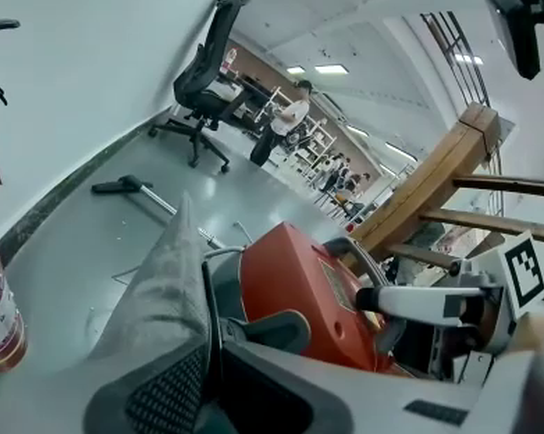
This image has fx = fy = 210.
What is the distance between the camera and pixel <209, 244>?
Approximately 737 mm.
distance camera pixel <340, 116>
Approximately 5878 mm.
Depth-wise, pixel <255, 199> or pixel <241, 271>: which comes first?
Pixel <241, 271>.
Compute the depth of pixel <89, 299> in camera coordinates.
Approximately 331 mm.
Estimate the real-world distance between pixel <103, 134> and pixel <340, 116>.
Approximately 6399 mm.
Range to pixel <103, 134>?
Approximately 580 mm.
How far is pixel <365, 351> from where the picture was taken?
Approximately 158 mm.
